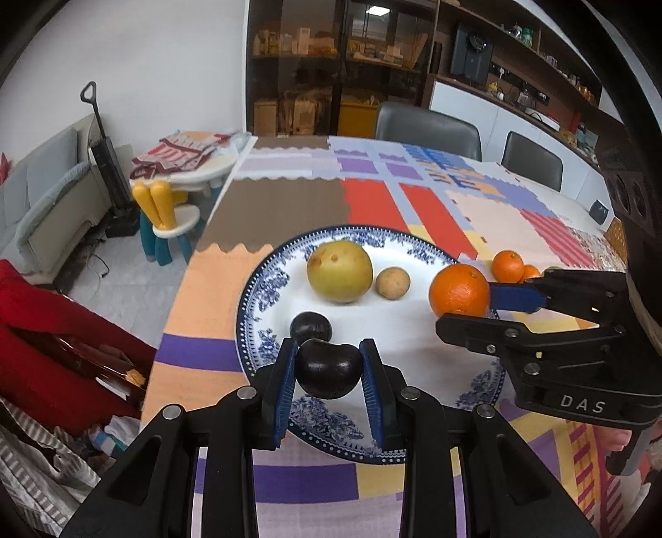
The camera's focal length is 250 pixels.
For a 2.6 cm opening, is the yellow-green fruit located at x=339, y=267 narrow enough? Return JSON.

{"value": false}

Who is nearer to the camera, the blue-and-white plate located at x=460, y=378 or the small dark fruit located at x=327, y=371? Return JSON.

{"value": "small dark fruit"}

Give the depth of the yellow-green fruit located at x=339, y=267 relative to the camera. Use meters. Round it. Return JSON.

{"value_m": 0.17}

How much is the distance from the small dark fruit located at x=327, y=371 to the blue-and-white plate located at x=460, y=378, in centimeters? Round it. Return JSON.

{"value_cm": 12}

